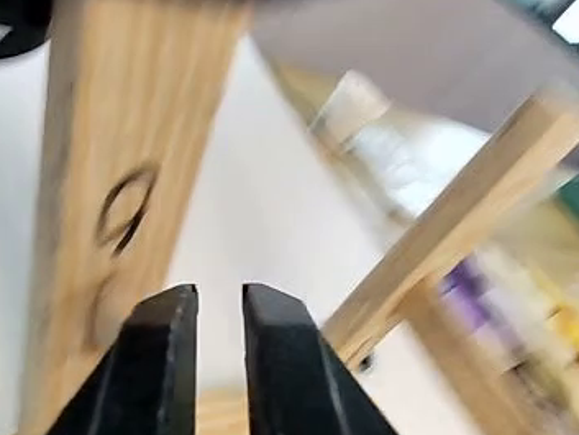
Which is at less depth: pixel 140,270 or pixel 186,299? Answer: Pixel 186,299
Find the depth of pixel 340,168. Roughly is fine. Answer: 70 cm
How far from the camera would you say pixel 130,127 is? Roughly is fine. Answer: 11 cm
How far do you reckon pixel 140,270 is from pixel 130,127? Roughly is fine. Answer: 5 cm
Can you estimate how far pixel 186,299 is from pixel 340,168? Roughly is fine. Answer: 62 cm
